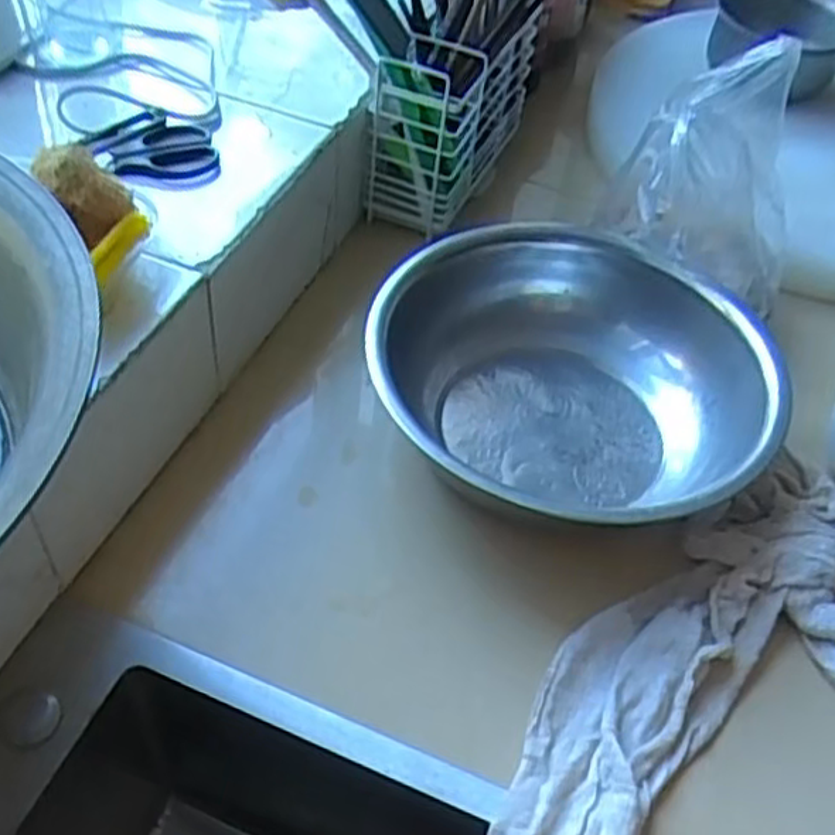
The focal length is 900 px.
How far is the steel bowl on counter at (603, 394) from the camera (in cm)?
64.9
